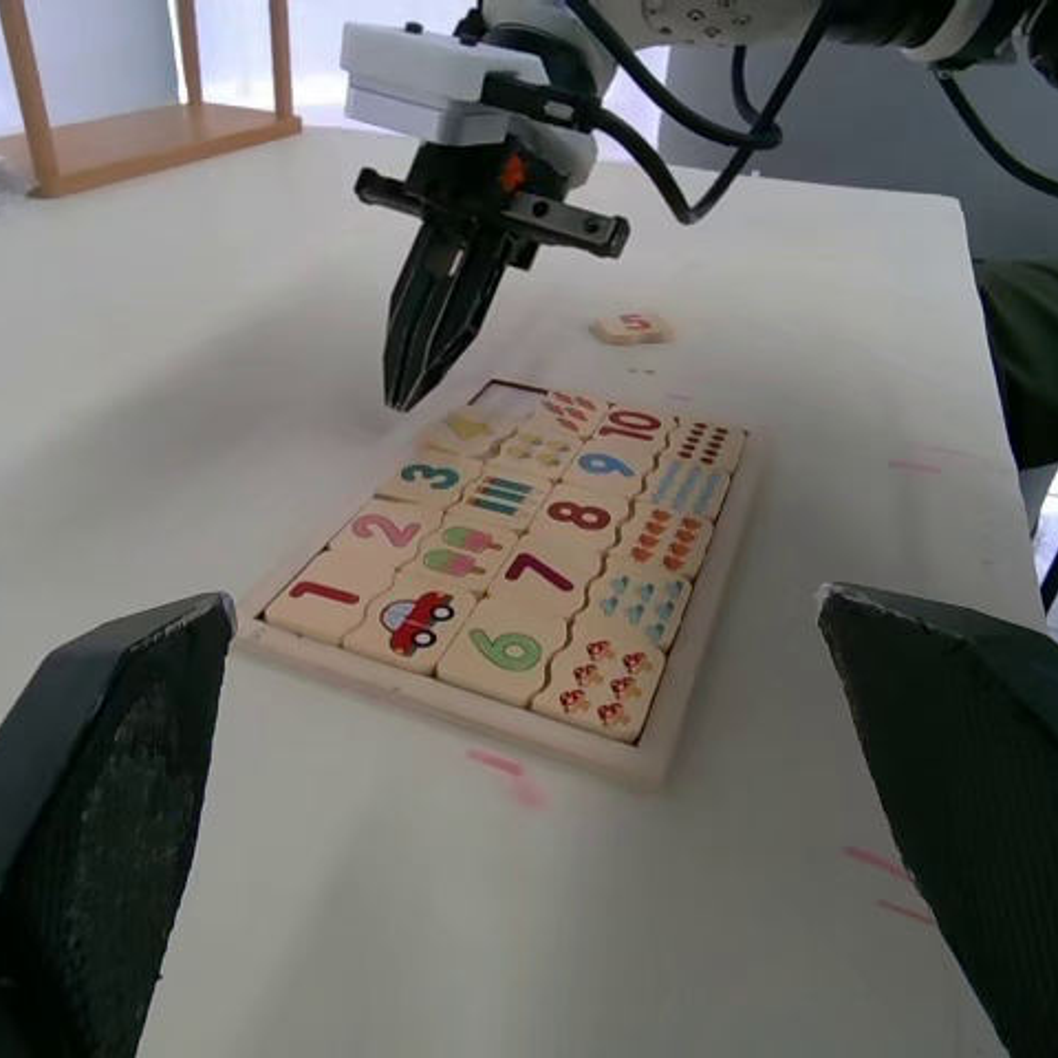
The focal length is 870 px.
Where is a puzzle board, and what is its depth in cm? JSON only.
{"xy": [519, 585], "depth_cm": 26.4}
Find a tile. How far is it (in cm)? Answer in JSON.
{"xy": [499, 655], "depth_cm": 23.7}
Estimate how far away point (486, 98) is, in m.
0.259
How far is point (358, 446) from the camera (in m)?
0.335
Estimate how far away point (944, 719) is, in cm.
7.8
